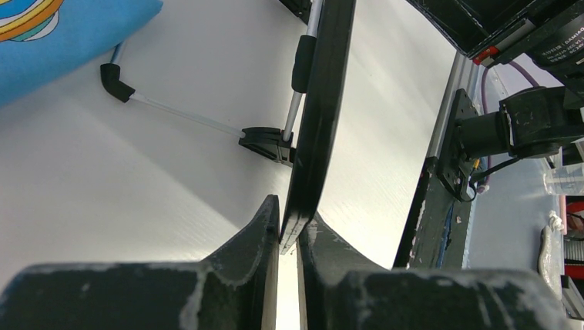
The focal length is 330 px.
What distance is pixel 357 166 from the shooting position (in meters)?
0.355

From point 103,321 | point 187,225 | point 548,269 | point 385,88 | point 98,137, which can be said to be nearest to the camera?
point 103,321

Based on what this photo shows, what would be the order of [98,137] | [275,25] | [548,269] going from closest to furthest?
[98,137], [275,25], [548,269]

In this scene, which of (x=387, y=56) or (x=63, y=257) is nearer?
(x=63, y=257)

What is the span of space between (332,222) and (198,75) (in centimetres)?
17.6

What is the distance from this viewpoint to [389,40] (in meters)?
0.444

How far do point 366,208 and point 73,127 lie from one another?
0.270 metres

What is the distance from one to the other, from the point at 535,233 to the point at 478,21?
62.5cm

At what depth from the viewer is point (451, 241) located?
0.449 metres

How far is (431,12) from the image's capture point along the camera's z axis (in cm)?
27.9

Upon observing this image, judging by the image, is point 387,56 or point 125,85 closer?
point 125,85

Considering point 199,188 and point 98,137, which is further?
point 199,188

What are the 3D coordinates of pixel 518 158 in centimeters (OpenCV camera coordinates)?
(30.7, -1.0, 44.9)

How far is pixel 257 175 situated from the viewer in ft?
0.883

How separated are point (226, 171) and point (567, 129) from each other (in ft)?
1.346

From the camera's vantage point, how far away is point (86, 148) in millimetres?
193

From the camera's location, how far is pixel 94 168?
0.637 feet

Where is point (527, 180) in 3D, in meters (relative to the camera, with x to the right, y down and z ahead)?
(0.520, 0.034, 0.730)

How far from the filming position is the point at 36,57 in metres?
0.167

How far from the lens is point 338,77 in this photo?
0.066 metres

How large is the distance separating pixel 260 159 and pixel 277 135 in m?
0.029

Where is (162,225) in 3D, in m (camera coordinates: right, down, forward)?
(-0.083, 0.039, 0.214)

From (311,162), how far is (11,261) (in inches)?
7.04
